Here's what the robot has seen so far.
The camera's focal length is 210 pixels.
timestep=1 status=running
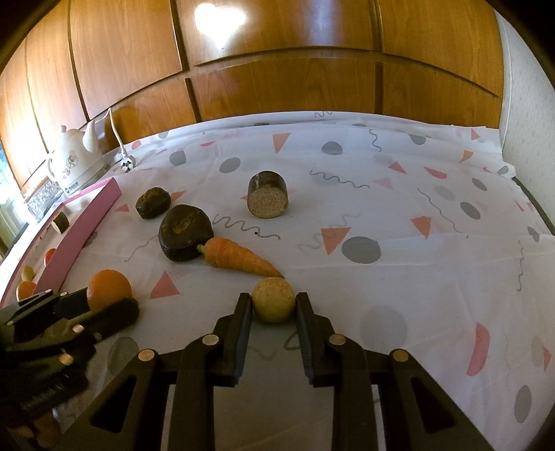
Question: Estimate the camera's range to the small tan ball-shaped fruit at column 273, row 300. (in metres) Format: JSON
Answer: {"answer_m": 0.108}

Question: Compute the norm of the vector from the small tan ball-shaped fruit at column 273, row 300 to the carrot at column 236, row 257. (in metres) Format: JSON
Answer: {"answer_m": 0.046}

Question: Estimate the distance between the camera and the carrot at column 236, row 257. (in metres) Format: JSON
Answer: {"answer_m": 0.141}

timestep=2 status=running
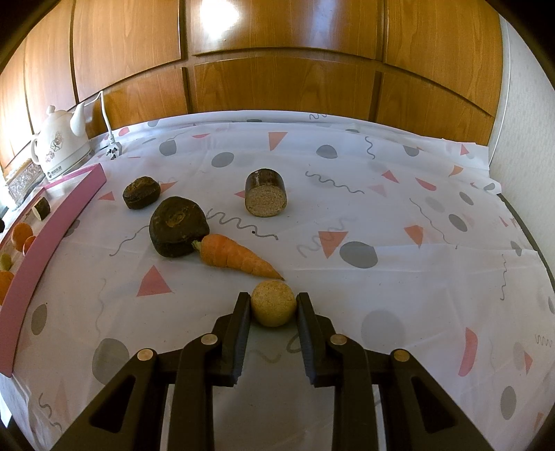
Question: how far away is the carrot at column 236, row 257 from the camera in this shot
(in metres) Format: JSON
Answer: {"answer_m": 0.134}

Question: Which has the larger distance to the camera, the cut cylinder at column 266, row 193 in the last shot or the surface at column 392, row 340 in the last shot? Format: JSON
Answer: {"answer": "cut cylinder at column 266, row 193 in the last shot"}

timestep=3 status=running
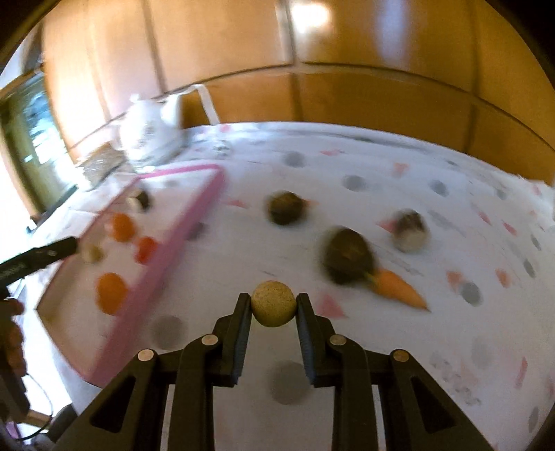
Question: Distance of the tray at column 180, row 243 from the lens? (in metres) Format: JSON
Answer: {"answer_m": 0.207}

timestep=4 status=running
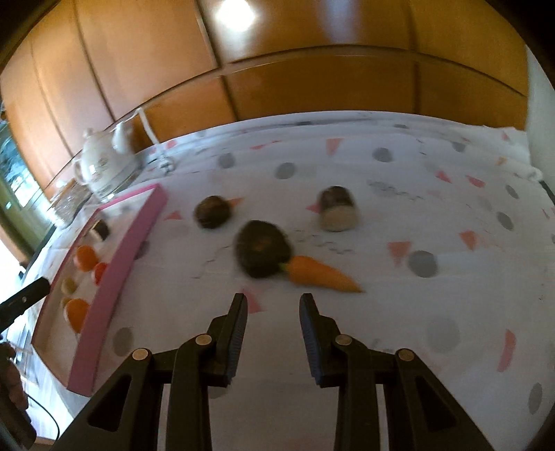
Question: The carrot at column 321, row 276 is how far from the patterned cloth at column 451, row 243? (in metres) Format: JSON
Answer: {"answer_m": 0.134}

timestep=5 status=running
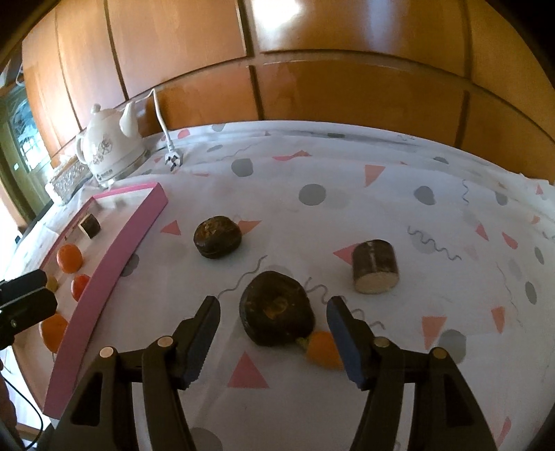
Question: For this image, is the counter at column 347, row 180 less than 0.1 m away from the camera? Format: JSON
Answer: {"answer": false}

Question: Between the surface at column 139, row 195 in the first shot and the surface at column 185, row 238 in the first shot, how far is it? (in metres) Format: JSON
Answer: {"answer_m": 0.169}

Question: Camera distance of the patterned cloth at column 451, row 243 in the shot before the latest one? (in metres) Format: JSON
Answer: {"answer_m": 0.148}

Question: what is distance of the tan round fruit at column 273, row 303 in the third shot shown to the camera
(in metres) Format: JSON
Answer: {"answer_m": 0.106}

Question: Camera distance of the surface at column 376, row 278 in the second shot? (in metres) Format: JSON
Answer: {"answer_m": 0.135}

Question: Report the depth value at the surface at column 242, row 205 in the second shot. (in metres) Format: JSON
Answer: {"answer_m": 0.191}

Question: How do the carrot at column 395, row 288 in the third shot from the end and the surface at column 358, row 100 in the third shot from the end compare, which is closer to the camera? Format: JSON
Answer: {"answer": "carrot at column 395, row 288 in the third shot from the end"}

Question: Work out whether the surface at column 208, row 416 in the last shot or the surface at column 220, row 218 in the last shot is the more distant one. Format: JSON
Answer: {"answer": "surface at column 220, row 218 in the last shot"}

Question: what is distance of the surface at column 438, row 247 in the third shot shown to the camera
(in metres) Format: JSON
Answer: {"answer_m": 0.180}

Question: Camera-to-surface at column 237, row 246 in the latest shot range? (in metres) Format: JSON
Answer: {"answer_m": 0.189}

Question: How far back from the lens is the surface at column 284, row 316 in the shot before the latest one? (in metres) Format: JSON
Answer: {"answer_m": 0.148}

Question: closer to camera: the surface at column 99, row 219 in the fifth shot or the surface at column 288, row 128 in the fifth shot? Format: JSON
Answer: {"answer": "surface at column 99, row 219 in the fifth shot"}

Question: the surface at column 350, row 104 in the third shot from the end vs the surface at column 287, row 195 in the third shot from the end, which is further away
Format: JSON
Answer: {"answer": "surface at column 350, row 104 in the third shot from the end"}

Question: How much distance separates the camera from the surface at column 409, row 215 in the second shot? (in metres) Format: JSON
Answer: {"answer_m": 0.186}

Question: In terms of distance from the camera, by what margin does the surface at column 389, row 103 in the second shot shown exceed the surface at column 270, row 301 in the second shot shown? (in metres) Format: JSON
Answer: {"answer_m": 0.216}

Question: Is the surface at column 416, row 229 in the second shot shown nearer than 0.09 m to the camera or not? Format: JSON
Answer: {"answer": false}

